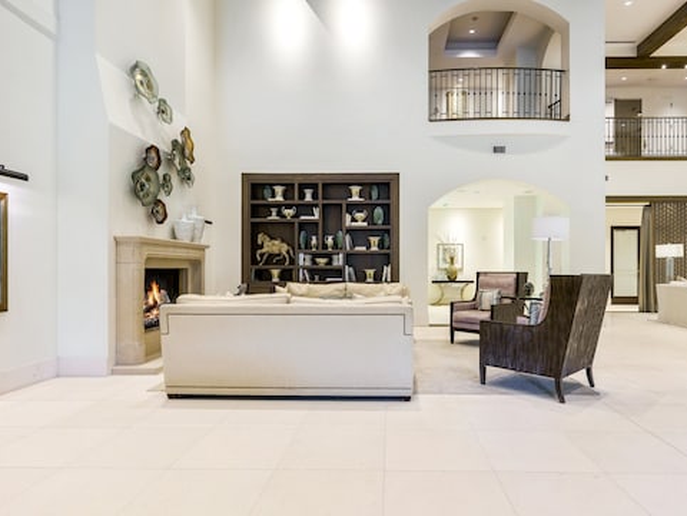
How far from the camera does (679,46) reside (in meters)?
9.70

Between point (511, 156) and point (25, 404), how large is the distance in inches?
272

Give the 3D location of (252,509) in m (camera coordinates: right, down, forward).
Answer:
(-0.40, 1.13, 2.10)

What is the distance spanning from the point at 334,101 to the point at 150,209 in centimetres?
356

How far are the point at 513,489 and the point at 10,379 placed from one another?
4147 millimetres

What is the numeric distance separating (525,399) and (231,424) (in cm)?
225

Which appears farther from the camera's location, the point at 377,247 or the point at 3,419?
the point at 377,247

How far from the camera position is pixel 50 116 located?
4634mm

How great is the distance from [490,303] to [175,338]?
157 inches

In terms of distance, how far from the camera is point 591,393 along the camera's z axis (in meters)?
3.68

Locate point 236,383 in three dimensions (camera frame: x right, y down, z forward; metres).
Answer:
(-0.83, 0.99, 3.72)

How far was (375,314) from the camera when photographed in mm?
3560

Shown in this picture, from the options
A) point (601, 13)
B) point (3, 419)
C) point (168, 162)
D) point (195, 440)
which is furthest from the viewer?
point (601, 13)

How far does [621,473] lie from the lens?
227cm

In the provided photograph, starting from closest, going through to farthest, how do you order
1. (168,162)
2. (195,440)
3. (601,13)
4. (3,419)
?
(195,440) → (3,419) → (168,162) → (601,13)

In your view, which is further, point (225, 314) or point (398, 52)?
point (398, 52)

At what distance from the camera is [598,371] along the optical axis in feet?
14.4

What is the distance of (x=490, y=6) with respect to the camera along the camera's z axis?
24.8 ft

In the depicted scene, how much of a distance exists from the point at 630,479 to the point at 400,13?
733 cm

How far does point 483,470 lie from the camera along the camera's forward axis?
236 centimetres

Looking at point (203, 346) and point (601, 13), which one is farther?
point (601, 13)

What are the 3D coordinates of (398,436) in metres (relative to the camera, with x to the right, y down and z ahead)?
(0.35, 1.13, 2.87)

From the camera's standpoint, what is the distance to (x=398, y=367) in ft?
11.6
